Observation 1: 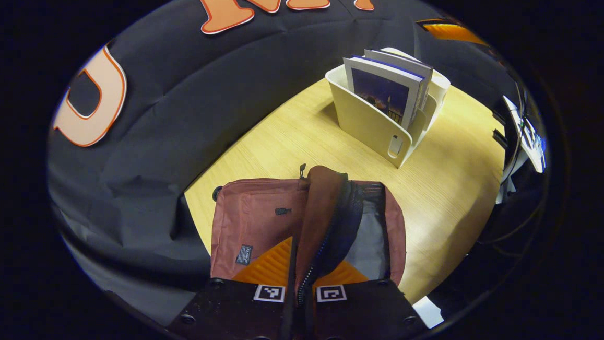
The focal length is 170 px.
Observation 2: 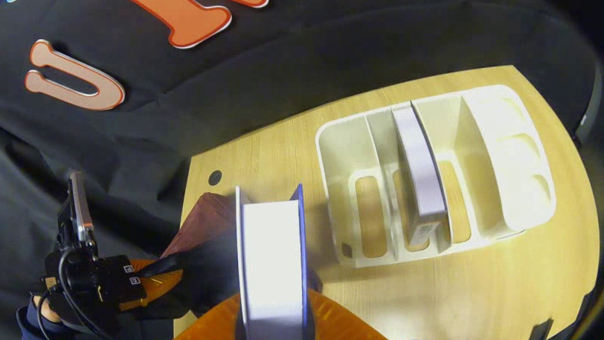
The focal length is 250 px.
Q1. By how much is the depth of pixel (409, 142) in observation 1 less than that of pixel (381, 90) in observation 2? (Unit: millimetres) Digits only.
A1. 345

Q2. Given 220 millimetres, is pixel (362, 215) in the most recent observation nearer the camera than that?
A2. Nope.

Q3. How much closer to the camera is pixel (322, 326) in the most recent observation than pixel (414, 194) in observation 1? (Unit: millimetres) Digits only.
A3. 228

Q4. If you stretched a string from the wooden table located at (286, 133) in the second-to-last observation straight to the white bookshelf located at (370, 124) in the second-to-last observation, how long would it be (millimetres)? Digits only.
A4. 263

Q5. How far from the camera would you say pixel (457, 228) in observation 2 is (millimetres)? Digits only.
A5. 384

